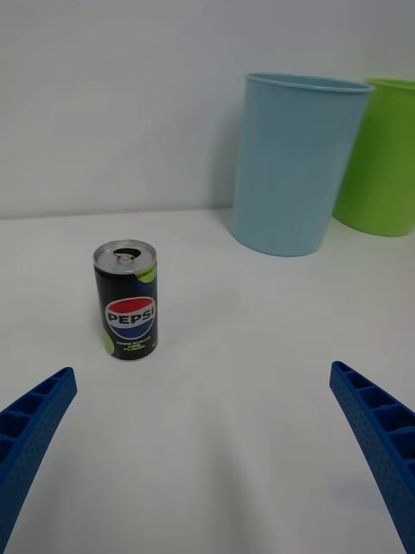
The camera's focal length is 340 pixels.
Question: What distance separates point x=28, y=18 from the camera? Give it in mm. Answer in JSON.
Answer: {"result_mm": 422}

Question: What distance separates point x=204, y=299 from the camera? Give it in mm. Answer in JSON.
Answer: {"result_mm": 407}

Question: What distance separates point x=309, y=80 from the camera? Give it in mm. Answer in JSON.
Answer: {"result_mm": 499}

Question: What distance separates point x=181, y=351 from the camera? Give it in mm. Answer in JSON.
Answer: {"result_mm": 335}

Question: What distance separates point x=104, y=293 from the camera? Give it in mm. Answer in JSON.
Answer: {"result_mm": 281}

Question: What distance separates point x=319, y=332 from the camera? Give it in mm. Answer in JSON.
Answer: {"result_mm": 367}

